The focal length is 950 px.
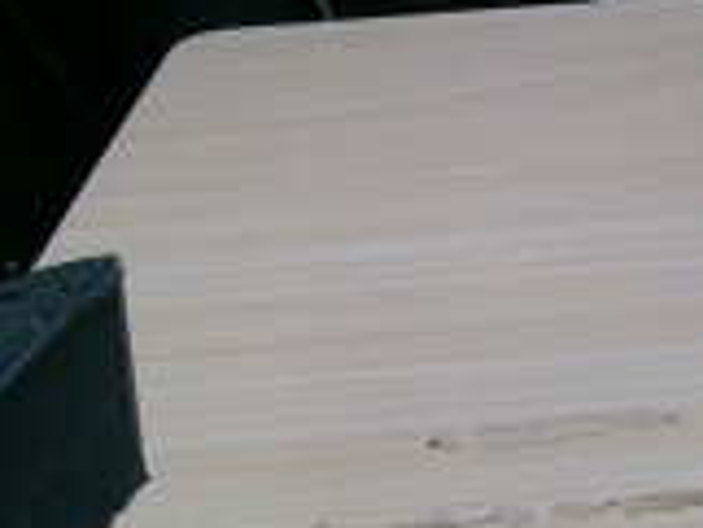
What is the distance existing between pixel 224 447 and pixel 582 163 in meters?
0.167

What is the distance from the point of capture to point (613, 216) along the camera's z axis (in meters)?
0.292

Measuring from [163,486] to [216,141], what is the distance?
18.4cm

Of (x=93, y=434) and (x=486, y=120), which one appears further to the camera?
(x=486, y=120)

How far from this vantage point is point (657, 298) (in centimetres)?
25.1

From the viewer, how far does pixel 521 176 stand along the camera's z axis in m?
0.322

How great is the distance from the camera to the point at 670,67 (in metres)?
0.391

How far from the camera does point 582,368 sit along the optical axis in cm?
23.0

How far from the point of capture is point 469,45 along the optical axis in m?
0.437

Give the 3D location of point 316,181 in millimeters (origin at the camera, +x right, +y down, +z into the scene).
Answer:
(-11, -30, 339)

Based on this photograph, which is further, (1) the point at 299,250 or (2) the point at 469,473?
(1) the point at 299,250

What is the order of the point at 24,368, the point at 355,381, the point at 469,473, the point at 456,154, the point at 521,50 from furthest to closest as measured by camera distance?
the point at 521,50
the point at 456,154
the point at 355,381
the point at 469,473
the point at 24,368

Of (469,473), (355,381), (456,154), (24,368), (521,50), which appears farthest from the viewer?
(521,50)

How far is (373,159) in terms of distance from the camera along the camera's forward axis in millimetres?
348

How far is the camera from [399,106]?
0.386m

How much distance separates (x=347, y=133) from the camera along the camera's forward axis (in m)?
0.370

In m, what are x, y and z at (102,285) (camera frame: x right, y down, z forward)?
(-0.020, 0.002, 0.081)

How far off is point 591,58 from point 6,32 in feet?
4.199

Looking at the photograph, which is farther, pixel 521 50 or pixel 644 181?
pixel 521 50

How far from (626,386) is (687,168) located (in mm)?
121

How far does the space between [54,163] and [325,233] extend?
1.368m

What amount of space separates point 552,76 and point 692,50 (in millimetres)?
69

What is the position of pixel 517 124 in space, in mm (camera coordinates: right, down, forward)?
(65, -54, 360)
